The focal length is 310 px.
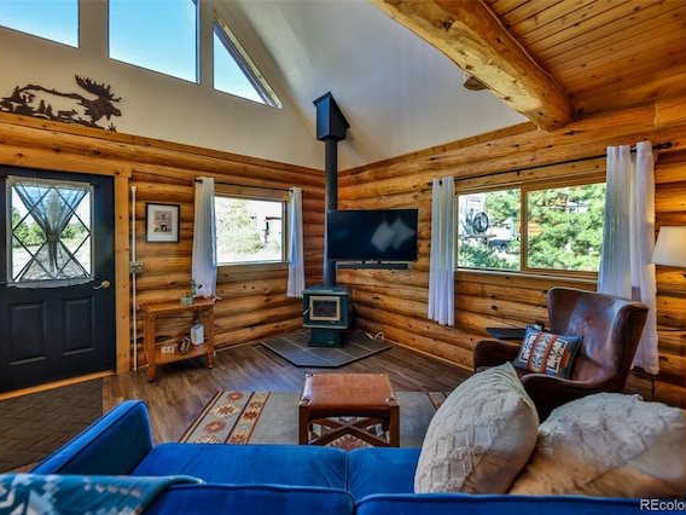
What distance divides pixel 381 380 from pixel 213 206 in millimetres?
2903

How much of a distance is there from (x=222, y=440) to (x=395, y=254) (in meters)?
2.74

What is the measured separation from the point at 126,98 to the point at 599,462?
4.52 meters

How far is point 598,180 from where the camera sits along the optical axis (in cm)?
273

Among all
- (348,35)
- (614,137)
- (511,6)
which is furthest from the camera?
(348,35)

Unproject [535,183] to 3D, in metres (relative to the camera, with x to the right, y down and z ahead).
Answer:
(1.89, -0.73, 3.11)

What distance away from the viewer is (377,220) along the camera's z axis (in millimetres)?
4055

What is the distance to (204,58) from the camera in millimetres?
3819

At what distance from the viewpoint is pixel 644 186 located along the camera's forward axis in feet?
7.86

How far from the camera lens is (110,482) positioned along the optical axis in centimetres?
69

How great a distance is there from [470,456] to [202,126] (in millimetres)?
4258

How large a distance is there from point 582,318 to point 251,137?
13.7 feet

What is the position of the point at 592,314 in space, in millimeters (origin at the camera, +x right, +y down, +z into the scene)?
(1787, 411, 2287)

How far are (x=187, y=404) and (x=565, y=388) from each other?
289 cm

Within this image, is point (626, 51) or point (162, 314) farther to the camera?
point (162, 314)

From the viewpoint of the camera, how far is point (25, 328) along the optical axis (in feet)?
9.26

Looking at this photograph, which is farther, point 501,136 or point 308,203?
point 308,203

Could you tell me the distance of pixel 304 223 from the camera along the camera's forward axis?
4.96m

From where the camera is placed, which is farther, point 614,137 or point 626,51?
point 614,137

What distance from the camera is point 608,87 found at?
2583 mm

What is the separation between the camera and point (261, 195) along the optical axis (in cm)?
436

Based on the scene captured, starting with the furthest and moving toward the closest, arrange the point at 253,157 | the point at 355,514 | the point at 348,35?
the point at 253,157
the point at 348,35
the point at 355,514

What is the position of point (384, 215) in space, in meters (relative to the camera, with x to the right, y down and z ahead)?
(0.53, -0.54, 4.03)
